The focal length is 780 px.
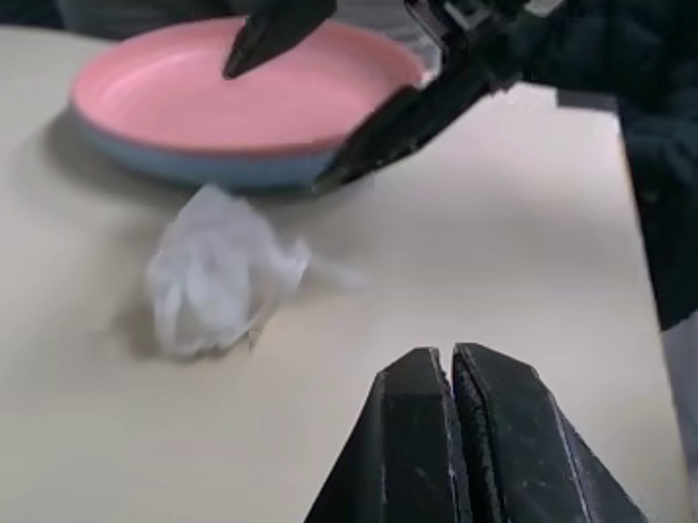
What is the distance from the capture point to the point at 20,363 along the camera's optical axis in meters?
0.28

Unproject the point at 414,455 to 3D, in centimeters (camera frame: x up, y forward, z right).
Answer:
(-1.8, 6.9, 0.6)

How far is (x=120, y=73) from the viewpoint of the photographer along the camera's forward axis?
480 millimetres

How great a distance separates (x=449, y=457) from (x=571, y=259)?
0.945 feet

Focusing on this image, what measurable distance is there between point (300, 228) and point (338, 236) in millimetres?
18

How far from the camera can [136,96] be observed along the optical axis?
46.8cm

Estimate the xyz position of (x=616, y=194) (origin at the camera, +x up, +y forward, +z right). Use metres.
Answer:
(0.034, 0.396, 0.137)

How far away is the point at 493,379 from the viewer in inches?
3.18

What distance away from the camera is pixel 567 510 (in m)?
0.06

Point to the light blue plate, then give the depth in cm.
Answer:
[169,159], 37.5 cm

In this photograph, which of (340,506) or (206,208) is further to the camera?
(206,208)

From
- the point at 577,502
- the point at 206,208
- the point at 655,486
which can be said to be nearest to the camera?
the point at 577,502

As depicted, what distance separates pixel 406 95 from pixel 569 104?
21.9cm

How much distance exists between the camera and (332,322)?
0.989 ft

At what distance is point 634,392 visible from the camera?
0.27 m

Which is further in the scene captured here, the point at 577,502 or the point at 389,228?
the point at 389,228

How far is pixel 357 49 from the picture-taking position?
19.41 inches

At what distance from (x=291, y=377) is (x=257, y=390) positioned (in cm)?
1.3
